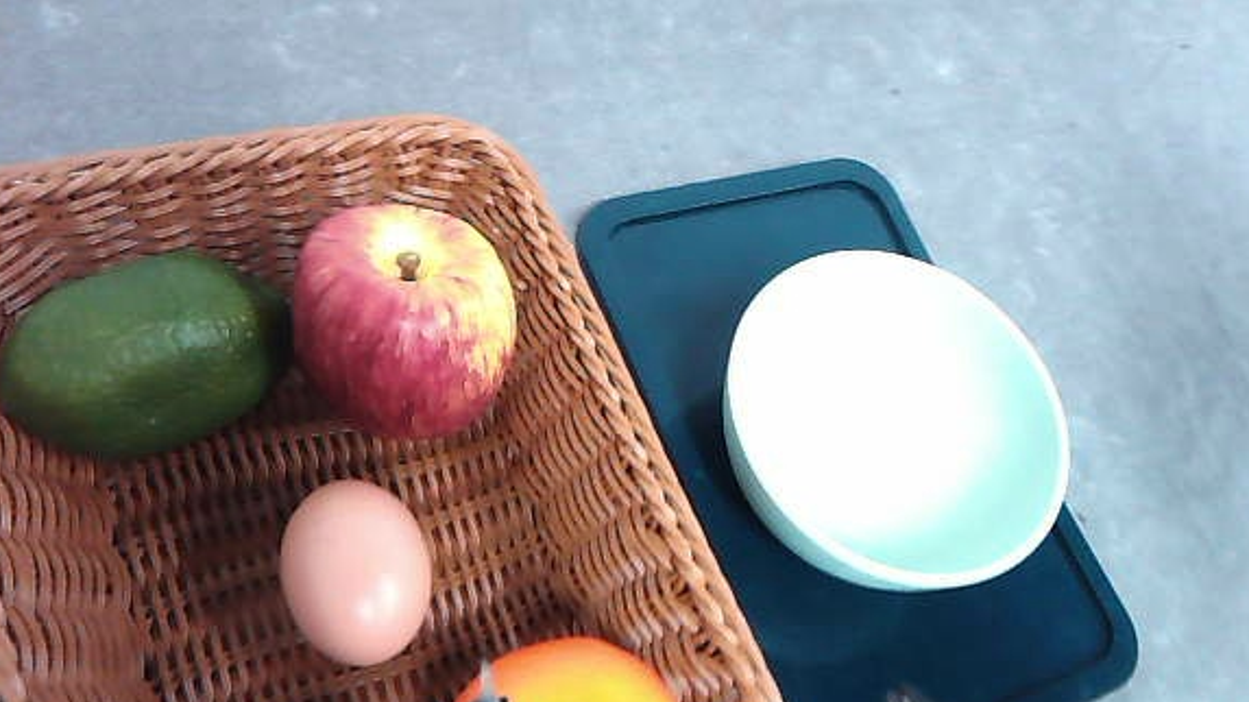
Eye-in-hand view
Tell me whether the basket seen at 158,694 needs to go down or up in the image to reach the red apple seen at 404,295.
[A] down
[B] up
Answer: [B]
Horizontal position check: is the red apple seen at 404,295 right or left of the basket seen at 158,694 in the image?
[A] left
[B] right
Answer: [B]
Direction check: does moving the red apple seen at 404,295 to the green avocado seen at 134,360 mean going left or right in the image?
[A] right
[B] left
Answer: [B]
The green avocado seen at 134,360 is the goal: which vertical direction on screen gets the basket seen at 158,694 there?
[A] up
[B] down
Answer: [A]
